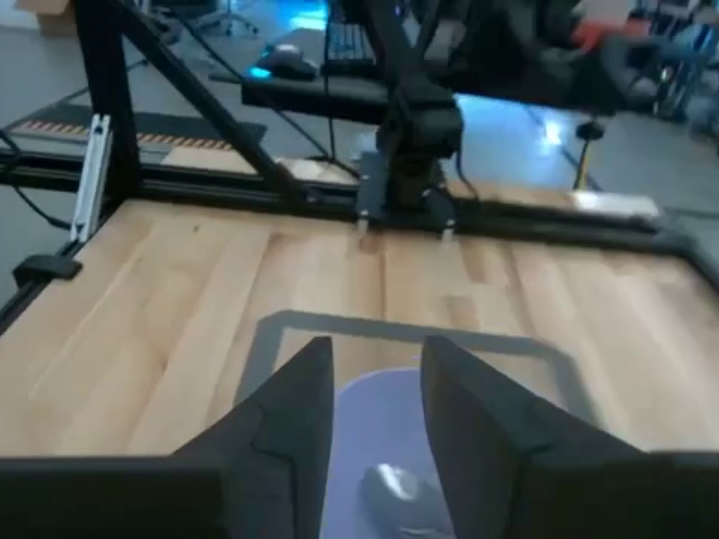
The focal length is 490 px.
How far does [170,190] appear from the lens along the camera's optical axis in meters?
0.61

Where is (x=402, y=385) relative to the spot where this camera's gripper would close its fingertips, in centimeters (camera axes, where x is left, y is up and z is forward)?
(-2.2, -5.7, 21.1)

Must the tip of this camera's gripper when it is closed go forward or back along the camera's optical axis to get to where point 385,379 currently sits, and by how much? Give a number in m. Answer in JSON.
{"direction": "forward", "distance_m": 0.207}

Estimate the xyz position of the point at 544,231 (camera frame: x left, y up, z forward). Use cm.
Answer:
(-23.5, 4.9, 63.3)

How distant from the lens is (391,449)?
0.33m

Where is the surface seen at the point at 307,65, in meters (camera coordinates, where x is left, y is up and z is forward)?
(0.099, 0.388, 0.920)

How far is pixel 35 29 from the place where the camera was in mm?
4241

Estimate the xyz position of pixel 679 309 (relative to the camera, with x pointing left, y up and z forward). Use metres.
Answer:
(-0.352, -0.044, 0.549)

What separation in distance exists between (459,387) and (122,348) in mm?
393

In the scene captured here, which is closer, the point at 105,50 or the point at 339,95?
the point at 105,50

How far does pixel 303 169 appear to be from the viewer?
0.73m

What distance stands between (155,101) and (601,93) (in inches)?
121.07

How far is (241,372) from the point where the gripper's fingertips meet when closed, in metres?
0.32

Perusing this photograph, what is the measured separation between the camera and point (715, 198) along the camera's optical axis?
3.06m

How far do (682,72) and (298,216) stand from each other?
4940 millimetres

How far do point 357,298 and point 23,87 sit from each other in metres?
3.61

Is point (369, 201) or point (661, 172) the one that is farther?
point (661, 172)

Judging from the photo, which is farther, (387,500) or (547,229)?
(547,229)

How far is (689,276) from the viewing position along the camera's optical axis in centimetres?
60.9

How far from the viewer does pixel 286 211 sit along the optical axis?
0.62m

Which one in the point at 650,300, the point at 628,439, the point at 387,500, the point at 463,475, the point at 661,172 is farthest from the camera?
the point at 661,172

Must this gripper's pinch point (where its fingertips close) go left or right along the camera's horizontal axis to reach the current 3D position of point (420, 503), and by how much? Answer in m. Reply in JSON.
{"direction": "right", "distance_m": 0.032}

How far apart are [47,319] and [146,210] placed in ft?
0.69

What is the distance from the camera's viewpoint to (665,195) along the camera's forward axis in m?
3.02

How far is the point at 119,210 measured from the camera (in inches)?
23.19

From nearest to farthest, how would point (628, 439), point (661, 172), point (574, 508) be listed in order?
point (574, 508), point (628, 439), point (661, 172)

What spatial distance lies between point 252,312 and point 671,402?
38.2cm
